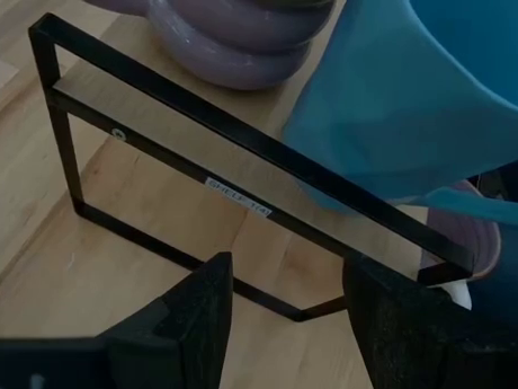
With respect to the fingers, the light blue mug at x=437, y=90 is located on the right.
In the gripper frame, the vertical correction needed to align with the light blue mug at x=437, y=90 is 5.1cm up.
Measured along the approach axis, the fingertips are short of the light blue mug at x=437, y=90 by 1.1cm.
